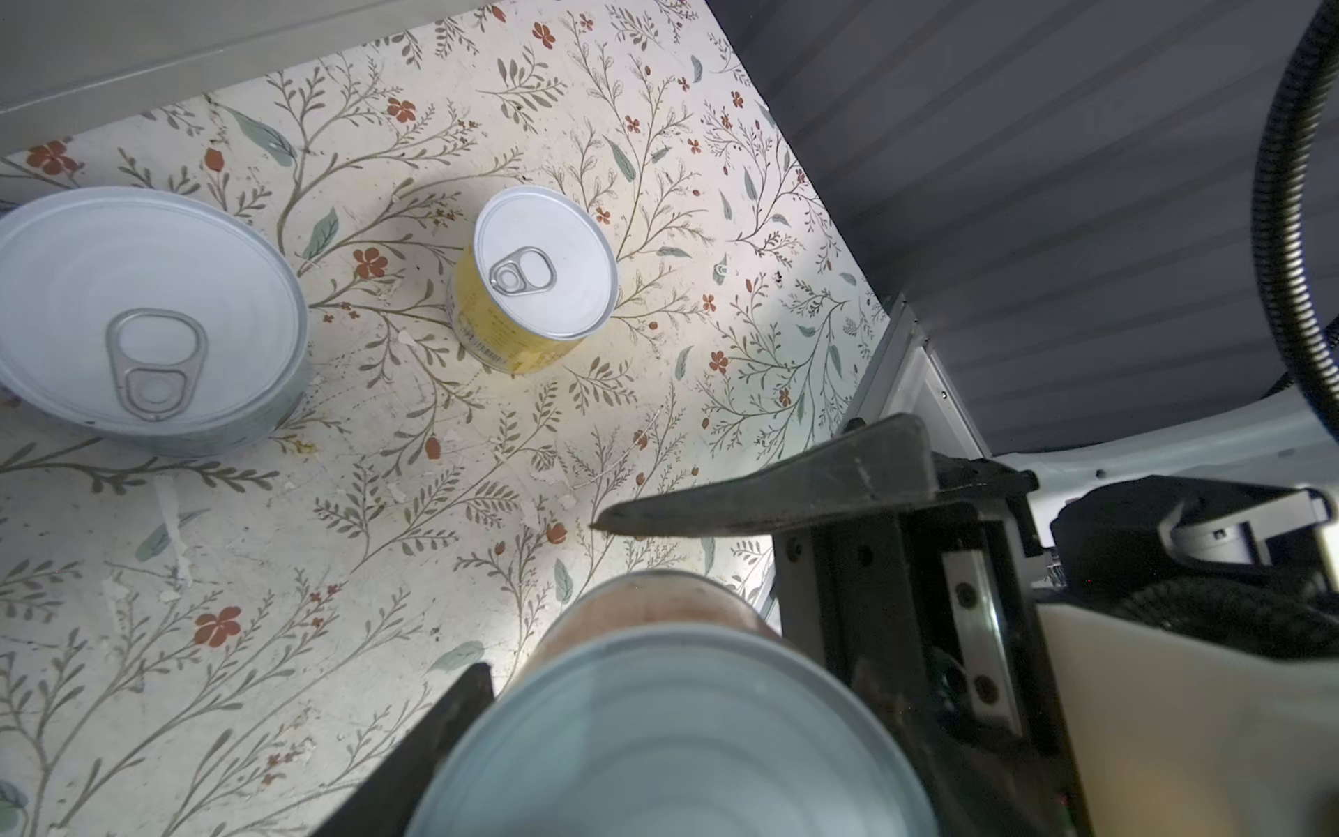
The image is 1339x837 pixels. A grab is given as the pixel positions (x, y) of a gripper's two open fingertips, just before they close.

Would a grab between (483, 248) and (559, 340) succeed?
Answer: No

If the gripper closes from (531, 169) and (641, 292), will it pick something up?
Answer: No

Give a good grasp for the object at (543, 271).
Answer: [[460, 222], [592, 348]]

